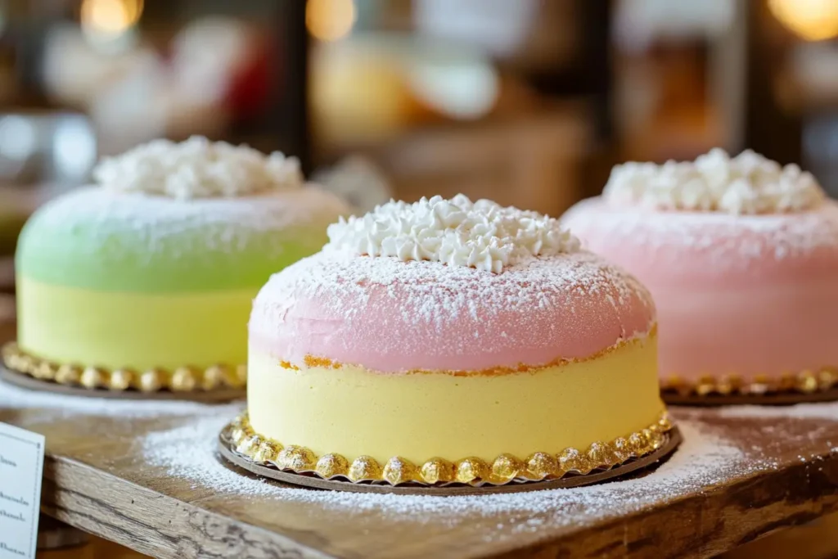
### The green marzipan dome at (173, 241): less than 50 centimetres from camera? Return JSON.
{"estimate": false}

